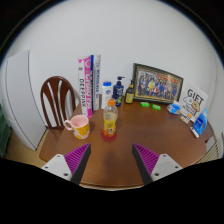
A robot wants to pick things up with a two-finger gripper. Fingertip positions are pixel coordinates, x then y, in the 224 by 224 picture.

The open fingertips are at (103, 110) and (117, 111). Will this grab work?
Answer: No

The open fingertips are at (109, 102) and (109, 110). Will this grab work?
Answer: Yes

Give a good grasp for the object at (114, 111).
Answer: [[101, 106], [120, 107]]

